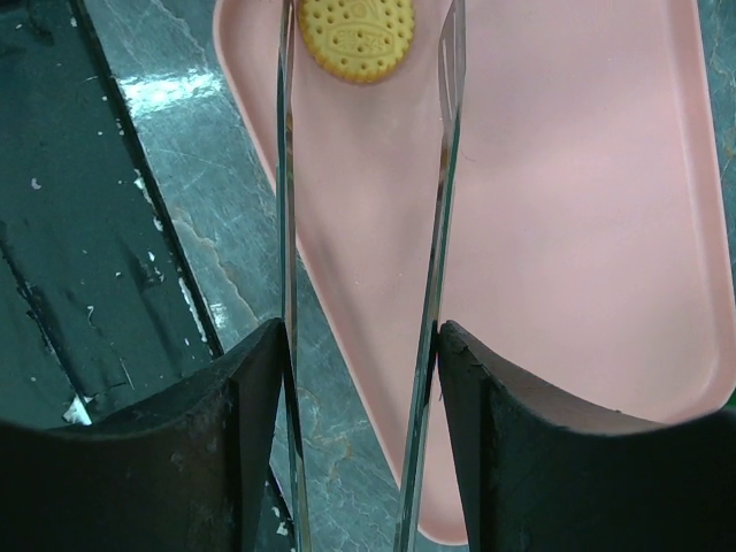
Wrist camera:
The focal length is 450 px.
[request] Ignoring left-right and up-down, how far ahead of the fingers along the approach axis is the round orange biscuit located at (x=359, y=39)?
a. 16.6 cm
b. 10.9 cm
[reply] b
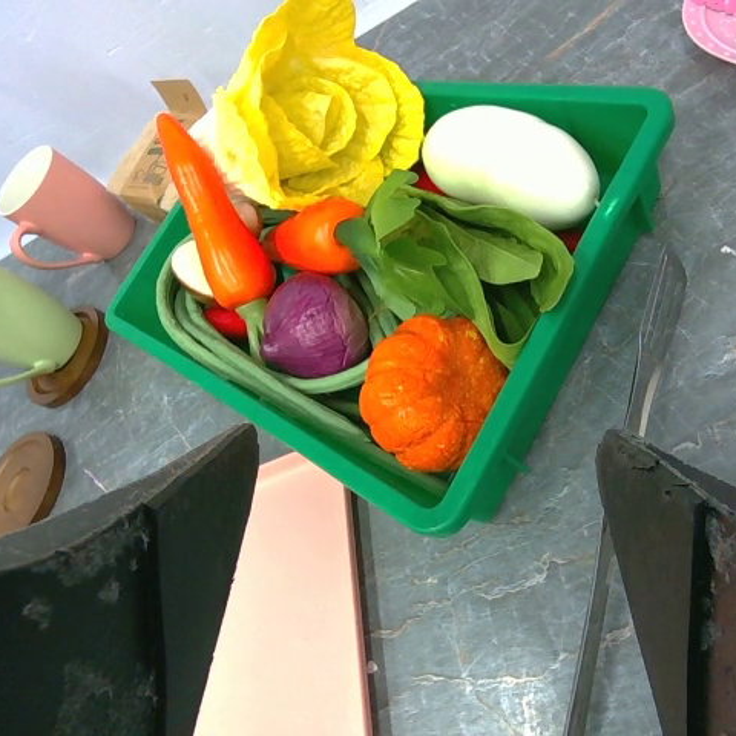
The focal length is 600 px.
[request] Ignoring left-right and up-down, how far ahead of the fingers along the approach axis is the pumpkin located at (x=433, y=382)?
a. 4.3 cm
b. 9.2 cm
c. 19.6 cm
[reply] b
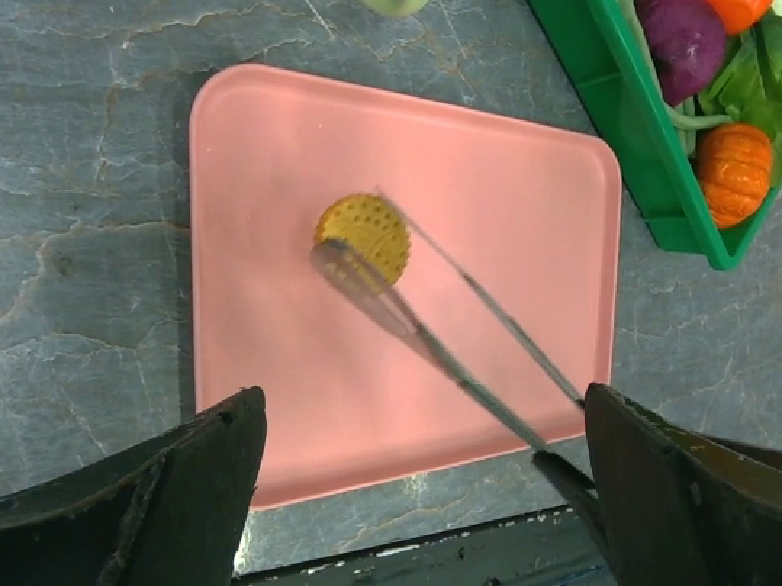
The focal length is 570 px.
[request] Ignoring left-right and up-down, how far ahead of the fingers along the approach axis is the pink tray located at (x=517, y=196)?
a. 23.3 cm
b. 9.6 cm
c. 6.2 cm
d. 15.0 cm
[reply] a
